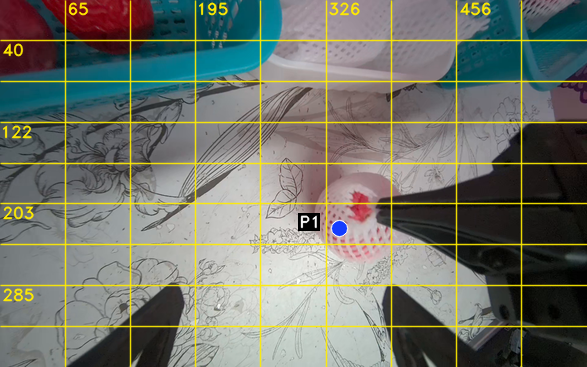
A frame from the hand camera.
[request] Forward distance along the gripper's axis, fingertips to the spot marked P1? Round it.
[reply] 3 inches.
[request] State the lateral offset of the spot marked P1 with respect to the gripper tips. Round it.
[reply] 2 inches to the right.
